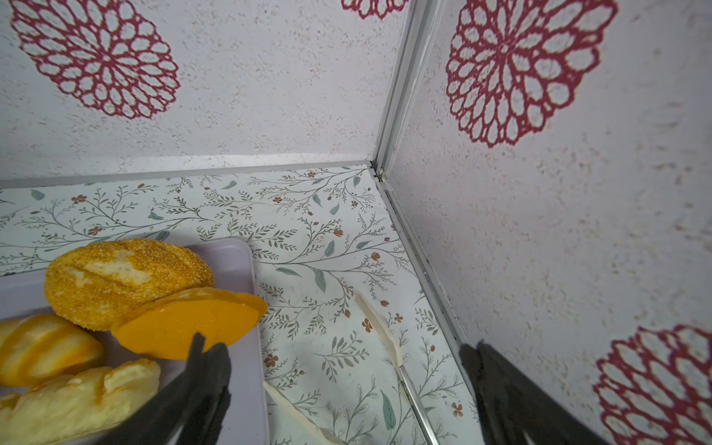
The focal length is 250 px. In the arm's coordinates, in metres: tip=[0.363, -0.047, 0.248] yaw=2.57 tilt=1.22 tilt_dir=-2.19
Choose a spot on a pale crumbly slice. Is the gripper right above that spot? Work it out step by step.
Pale crumbly slice: pixel (68, 408)
Where the gripper would land: (323, 428)
Error right in the picture ≈ -0.210 m
Error up in the picture ≈ 0.006 m
Picture right, in the arm's axes = (cos(yaw), sin(yaw)) = (cos(2.57), sin(2.57)) = (-0.841, 0.541)
Picture up, in the arm's axes = (-sin(yaw), cos(yaw)) = (-0.541, -0.841)
Move = error right · picture right + error up · picture up = -0.210 · (-0.841, 0.541) + 0.006 · (-0.541, -0.841) = (0.173, -0.119) m
New position = tip + move = (0.363, -0.047) + (0.173, -0.119) = (0.536, -0.166) m
Distance to move = √(0.173² + (-0.119)²) = 0.210 m
Lined up (within 0.02 m)? 0.210 ≥ 0.02, so no
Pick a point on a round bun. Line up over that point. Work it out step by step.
Round bun: pixel (107, 277)
Where the gripper would land: (323, 428)
Error right in the picture ≈ -0.241 m
Error up in the picture ≈ 0.112 m
Picture right, in the arm's axes = (cos(yaw), sin(yaw)) = (cos(2.57), sin(2.57)) = (-0.841, 0.541)
Picture up, in the arm's axes = (-sin(yaw), cos(yaw)) = (-0.541, -0.841)
Move = error right · picture right + error up · picture up = -0.241 · (-0.841, 0.541) + 0.112 · (-0.541, -0.841) = (0.142, -0.225) m
New position = tip + move = (0.363, -0.047) + (0.142, -0.225) = (0.505, -0.272) m
Distance to move = √(0.142² + (-0.225)²) = 0.266 m
Lined up before moving (within 0.02 m)? 0.266 ≥ 0.02, so no
